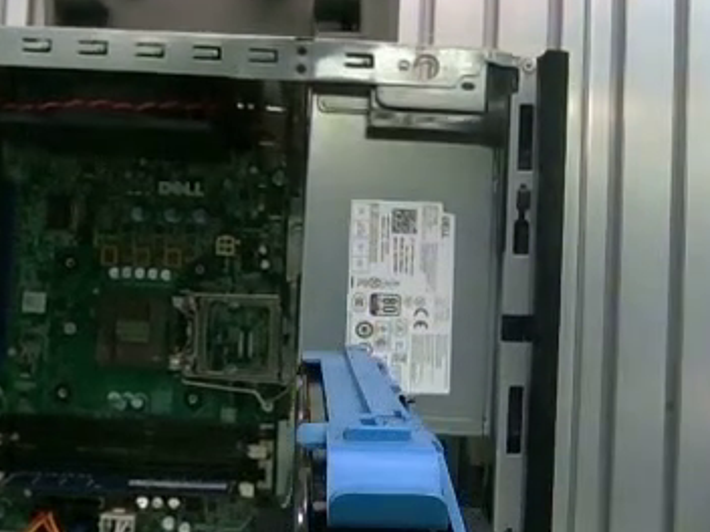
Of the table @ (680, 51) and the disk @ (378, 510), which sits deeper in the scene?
The table
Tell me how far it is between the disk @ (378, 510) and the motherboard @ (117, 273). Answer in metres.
About 0.357 metres
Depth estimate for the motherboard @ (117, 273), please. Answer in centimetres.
About 45.0 centimetres
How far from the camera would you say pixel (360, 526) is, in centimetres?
About 12.3 centimetres
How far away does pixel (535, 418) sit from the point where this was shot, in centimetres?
About 31.8 centimetres
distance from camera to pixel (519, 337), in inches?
About 12.6 inches
